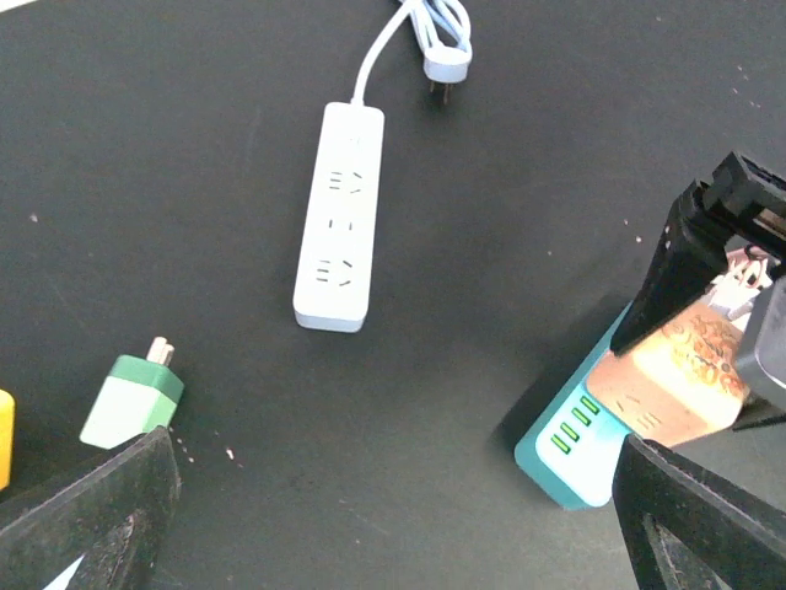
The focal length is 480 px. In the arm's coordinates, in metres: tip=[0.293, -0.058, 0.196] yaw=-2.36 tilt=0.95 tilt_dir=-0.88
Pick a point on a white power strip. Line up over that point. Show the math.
White power strip: at (338, 215)
Where the gripper would land: (353, 522)
Error right in the image ≈ -0.020 m
Error up in the image ≈ 0.180 m
Image right, in the arm's axes = (cos(yaw), sin(yaw)) = (cos(-2.36), sin(-2.36)) = (-0.710, -0.704)
Image up, in the arm's axes = (-sin(yaw), cos(yaw)) = (0.704, -0.710)
Move = error right * image right + error up * image up = -0.020 * (-0.710, -0.704) + 0.180 * (0.704, -0.710) = (0.141, -0.114) m
Goal = tip + move = (0.293, -0.058) + (0.141, -0.114) = (0.434, -0.172) m
Distance to move = sqrt(0.141^2 + (-0.114)^2) = 0.181 m
Already lined up (within 0.02 m)? 0.181 >= 0.02, so no
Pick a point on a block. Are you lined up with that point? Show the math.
Block: at (577, 436)
Where the gripper would land: (353, 522)
Error right in the image ≈ 0.122 m
Error up in the image ≈ 0.045 m
Image right, in the arm's axes = (cos(yaw), sin(yaw)) = (cos(-2.36), sin(-2.36)) = (-0.710, -0.704)
Image up, in the arm's axes = (-sin(yaw), cos(yaw)) = (0.704, -0.710)
Move = error right * image right + error up * image up = 0.122 * (-0.710, -0.704) + 0.045 * (0.704, -0.710) = (-0.055, -0.118) m
Goal = tip + move = (0.293, -0.058) + (-0.055, -0.118) = (0.238, -0.176) m
Distance to move = sqrt((-0.055)^2 + (-0.118)^2) = 0.130 m
Lined up (within 0.02 m)? 0.130 >= 0.02, so no
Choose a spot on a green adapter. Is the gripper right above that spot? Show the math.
Green adapter: at (133, 400)
Where the gripper would land: (353, 522)
Error right in the image ≈ -0.113 m
Error up in the image ≈ 0.050 m
Image right, in the arm's axes = (cos(yaw), sin(yaw)) = (cos(-2.36), sin(-2.36)) = (-0.710, -0.704)
Image up, in the arm's axes = (-sin(yaw), cos(yaw)) = (0.704, -0.710)
Move = error right * image right + error up * image up = -0.113 * (-0.710, -0.704) + 0.050 * (0.704, -0.710) = (0.115, 0.044) m
Goal = tip + move = (0.293, -0.058) + (0.115, 0.044) = (0.408, -0.014) m
Distance to move = sqrt(0.115^2 + 0.044^2) = 0.123 m
Lined up (within 0.02 m)? 0.123 >= 0.02, so no
